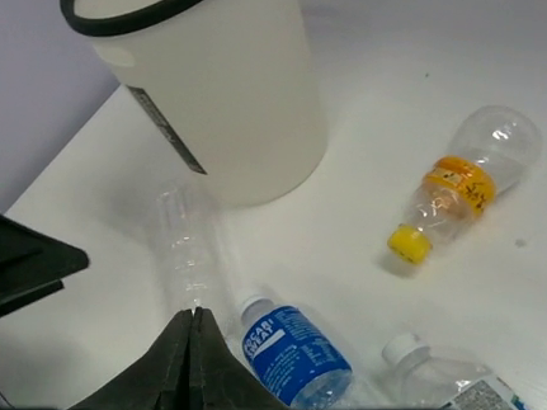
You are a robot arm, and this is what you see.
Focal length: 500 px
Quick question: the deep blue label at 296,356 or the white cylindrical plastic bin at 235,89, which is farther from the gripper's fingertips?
The white cylindrical plastic bin.
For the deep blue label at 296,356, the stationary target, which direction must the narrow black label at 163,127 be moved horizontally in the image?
Right.
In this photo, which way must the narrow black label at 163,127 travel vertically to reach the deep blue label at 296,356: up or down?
Down.
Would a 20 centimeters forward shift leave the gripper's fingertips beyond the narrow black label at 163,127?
Nope.
